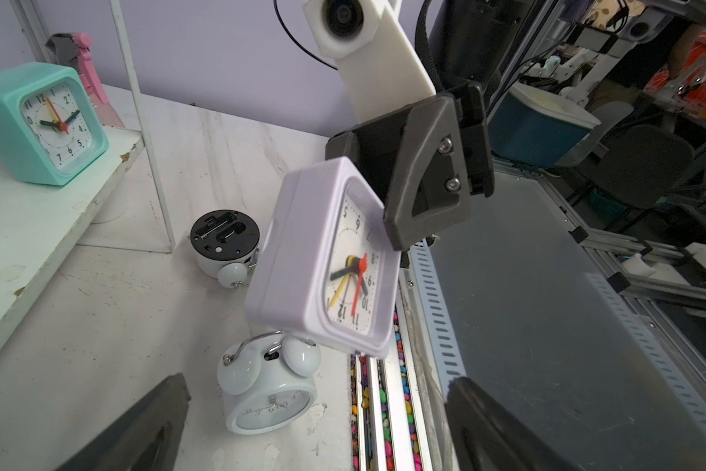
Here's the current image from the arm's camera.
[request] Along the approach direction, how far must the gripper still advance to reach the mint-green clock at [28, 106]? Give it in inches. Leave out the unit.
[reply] 5.0
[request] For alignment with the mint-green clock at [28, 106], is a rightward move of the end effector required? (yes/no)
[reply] no
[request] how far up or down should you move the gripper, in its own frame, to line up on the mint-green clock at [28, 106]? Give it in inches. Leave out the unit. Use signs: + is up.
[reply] 3.2
